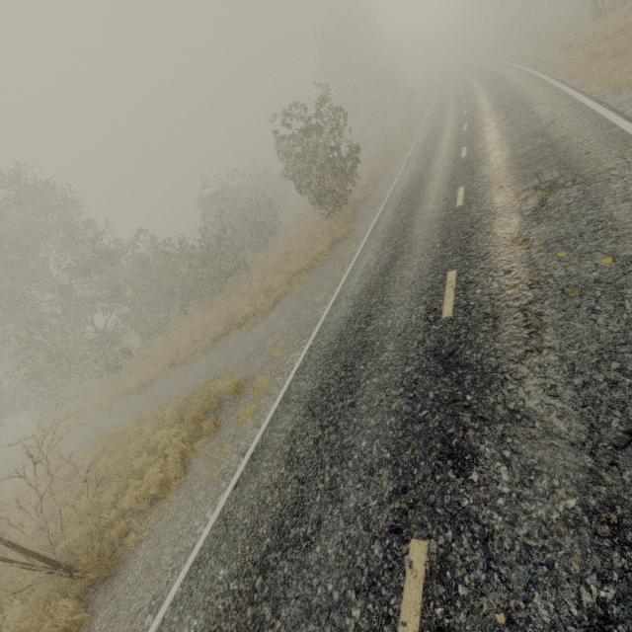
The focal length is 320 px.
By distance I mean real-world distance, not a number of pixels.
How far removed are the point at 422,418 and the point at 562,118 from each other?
1105 cm

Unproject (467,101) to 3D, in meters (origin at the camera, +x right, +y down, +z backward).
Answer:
(10.86, -15.39, -22.64)

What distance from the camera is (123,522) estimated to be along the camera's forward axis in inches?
270

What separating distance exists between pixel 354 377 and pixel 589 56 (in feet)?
61.6

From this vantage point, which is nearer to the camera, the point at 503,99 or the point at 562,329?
the point at 562,329

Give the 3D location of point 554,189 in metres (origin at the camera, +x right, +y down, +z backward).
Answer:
(5.09, -2.71, -6.75)

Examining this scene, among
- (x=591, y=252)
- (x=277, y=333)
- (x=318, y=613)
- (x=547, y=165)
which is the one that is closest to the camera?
(x=318, y=613)

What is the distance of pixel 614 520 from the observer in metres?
2.46

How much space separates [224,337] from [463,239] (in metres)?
10.7

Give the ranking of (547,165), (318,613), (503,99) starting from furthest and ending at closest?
(503,99)
(547,165)
(318,613)

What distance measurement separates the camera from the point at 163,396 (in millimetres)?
12969

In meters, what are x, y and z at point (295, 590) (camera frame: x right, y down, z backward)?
(-0.22, 3.00, -3.46)

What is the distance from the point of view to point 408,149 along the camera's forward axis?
23.2 meters

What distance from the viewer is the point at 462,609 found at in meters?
2.56

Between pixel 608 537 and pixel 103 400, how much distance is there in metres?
20.7

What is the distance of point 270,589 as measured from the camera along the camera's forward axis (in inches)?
144

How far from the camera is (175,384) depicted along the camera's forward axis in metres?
13.3

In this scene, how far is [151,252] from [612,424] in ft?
69.1

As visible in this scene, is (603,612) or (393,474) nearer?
(603,612)

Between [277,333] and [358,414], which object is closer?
[358,414]

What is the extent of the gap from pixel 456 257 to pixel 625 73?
9568mm
